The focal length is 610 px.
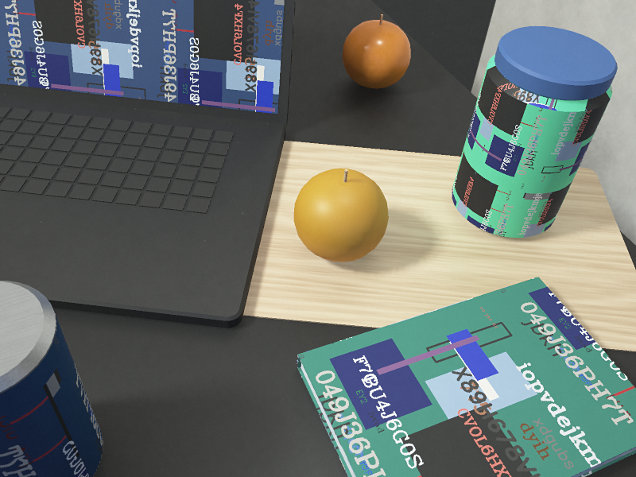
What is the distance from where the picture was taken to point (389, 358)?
394 millimetres

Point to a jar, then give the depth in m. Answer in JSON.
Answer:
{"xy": [531, 129], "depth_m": 0.425}

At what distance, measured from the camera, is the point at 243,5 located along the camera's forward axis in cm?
53.3

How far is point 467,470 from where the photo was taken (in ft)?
1.129

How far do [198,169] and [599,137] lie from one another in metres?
0.709

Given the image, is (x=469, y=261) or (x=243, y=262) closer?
(x=243, y=262)

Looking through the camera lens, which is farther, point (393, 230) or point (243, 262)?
point (393, 230)

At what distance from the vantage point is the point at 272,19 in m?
0.537

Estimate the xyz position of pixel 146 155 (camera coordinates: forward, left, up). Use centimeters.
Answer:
(53.1, 14.9, 7.2)

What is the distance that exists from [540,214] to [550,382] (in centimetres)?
14.6

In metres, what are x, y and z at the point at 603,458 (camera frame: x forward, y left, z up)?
(0.354, -0.166, -0.127)

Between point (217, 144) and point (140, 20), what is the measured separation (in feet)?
0.426

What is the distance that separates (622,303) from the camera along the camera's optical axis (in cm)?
46.0

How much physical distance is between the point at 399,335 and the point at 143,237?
20.5 cm

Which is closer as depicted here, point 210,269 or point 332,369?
point 332,369

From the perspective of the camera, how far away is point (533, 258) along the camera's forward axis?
19.19 inches

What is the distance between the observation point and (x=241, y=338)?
41.7cm

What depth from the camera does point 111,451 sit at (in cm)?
35.6
